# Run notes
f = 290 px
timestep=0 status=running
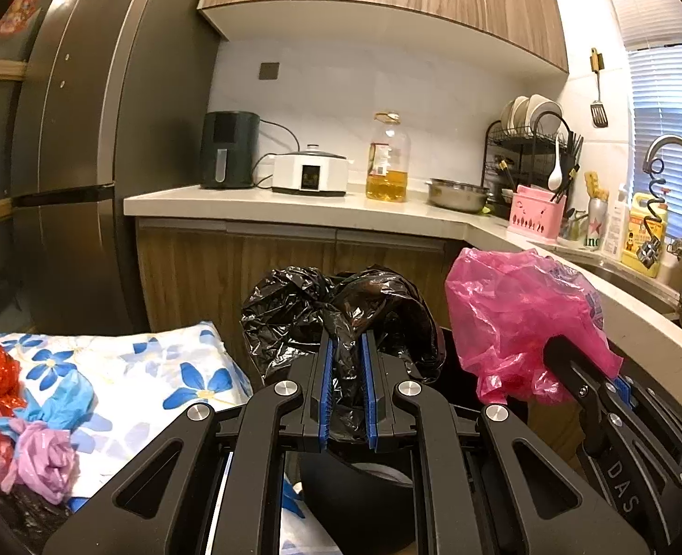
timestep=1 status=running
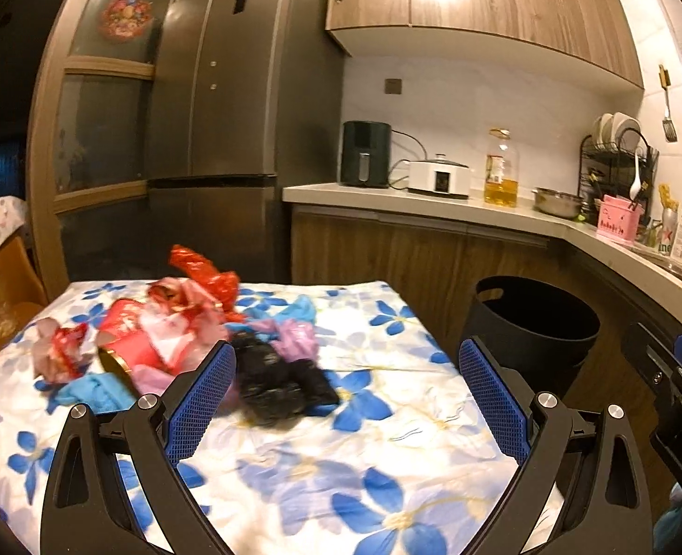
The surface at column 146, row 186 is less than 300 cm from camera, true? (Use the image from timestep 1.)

Yes

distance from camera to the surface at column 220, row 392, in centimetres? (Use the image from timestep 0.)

About 29.7 cm

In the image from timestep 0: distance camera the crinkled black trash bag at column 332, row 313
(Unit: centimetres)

About 12.2 cm

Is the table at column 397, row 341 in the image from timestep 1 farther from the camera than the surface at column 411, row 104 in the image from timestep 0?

No

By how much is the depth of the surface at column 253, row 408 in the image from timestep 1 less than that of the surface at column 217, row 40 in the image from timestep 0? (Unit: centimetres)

63.7 cm

